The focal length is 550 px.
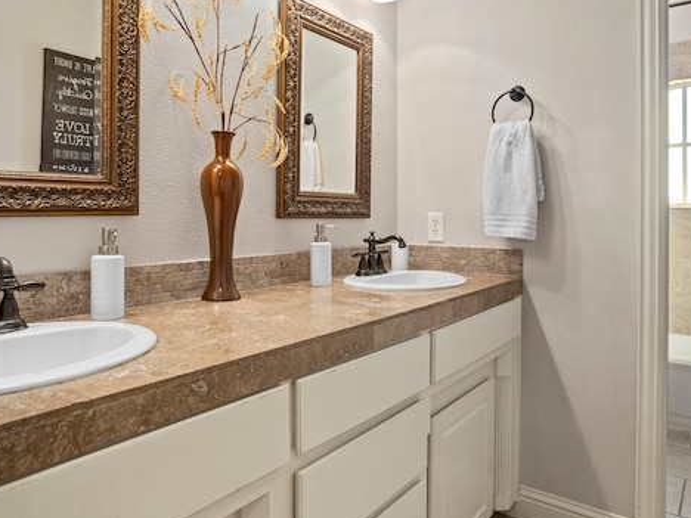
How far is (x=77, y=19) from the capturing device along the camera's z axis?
3.98ft

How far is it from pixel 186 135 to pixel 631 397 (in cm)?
161

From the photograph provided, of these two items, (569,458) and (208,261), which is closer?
(208,261)

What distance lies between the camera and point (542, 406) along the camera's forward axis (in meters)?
1.99

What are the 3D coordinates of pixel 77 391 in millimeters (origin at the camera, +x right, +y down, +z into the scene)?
(-335, 165, 707)

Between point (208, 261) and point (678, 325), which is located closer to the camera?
point (208, 261)

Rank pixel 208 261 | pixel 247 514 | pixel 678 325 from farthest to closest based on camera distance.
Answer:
pixel 678 325 > pixel 208 261 > pixel 247 514

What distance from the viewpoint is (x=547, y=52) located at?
1894 millimetres

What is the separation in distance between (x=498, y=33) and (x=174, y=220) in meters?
1.36

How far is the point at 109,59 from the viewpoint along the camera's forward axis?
1.26 metres

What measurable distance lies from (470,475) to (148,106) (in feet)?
4.60

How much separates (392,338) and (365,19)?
139 centimetres

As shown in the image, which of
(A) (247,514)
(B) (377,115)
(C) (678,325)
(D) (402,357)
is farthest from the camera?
(C) (678,325)

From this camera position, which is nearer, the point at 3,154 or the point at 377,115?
the point at 3,154

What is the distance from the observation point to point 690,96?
3.25 meters

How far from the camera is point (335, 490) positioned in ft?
3.61

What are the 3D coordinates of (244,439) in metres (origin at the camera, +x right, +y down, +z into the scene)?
(-0.16, 0.28, 0.88)

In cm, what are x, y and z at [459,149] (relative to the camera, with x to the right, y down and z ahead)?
(44, -43, 211)

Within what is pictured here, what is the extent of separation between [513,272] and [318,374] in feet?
3.87

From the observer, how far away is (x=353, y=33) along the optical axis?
201 centimetres

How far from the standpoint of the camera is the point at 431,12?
215cm

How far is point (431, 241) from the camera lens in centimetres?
221

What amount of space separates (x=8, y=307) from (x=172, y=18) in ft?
2.67
